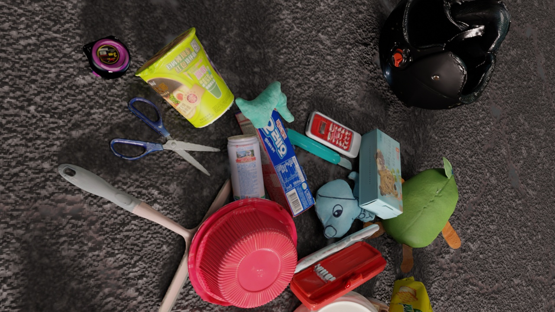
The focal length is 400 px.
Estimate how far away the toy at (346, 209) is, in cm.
78.5
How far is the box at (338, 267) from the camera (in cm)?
73.6
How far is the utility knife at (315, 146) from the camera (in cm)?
78.4
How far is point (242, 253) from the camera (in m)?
0.59
